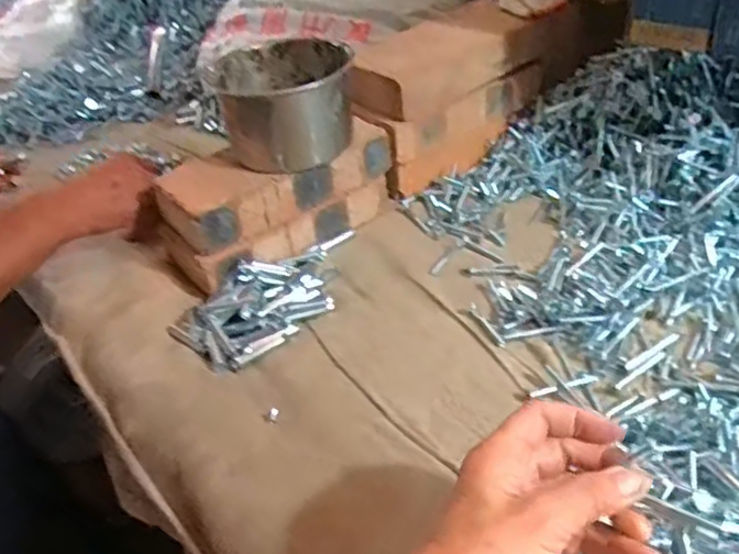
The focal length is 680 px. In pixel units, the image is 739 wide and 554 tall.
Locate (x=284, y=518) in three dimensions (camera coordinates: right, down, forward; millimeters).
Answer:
(-59, 167, 468)

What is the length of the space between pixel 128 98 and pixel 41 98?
0.419 ft

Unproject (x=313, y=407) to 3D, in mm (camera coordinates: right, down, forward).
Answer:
(-45, 106, 553)

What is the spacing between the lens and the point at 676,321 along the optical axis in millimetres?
571

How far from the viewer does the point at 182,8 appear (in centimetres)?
137.0

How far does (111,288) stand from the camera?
763 millimetres

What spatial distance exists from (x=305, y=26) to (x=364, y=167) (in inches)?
15.36

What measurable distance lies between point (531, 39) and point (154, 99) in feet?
2.025

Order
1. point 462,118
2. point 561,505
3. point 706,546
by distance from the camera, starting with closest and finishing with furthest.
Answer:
point 561,505, point 706,546, point 462,118

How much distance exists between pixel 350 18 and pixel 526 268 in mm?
535

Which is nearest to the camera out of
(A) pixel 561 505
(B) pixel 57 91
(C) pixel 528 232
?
(A) pixel 561 505

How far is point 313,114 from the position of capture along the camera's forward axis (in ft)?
2.212

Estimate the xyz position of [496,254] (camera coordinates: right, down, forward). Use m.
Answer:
(0.130, -0.023, 0.693)

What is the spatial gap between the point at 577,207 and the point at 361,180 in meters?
0.235

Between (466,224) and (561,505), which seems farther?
(466,224)

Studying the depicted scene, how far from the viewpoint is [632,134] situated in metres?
0.772

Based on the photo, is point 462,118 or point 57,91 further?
point 57,91

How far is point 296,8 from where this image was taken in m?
1.048

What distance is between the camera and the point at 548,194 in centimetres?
78.0

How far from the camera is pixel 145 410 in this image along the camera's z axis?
567mm

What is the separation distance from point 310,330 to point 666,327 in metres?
0.312

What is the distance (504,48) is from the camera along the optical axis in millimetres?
788

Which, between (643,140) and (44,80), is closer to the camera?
(643,140)
